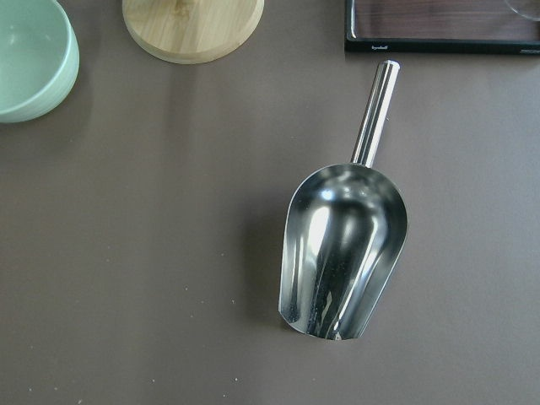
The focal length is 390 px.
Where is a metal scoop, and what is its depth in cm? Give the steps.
Location: (346, 227)
Edges: (297, 189), (404, 207)
Size in the image = √((404 - 297)² + (207 - 189)²) = 109 px
Actual size ≈ 8.7 cm
Depth = focal length · actual size / size in the image = 390 · 8.7 / 109 = 31.1 cm
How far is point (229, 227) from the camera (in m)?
0.36
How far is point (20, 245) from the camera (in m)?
0.36
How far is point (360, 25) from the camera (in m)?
0.39
